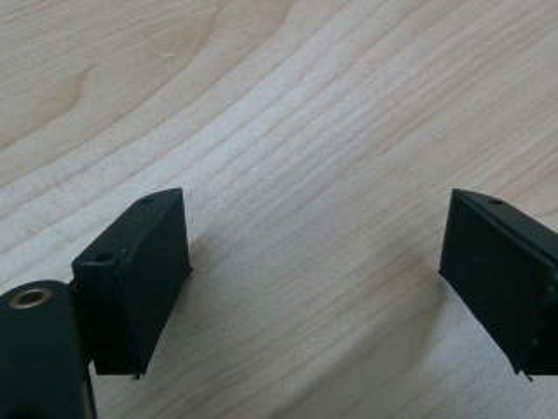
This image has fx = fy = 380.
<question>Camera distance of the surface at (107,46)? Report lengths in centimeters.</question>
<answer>13.6 cm.</answer>
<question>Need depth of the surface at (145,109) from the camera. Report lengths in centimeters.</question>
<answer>12.5 cm.</answer>
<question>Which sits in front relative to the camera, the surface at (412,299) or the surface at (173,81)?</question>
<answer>The surface at (412,299).</answer>
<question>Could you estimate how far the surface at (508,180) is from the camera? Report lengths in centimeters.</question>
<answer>11.9 cm.</answer>
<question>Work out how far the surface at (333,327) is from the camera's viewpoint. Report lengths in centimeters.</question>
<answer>10.0 cm.</answer>
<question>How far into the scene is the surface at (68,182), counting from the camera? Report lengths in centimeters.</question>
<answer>11.4 cm.</answer>
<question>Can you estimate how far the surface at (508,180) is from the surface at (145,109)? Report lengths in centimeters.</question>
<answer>12.0 cm.</answer>
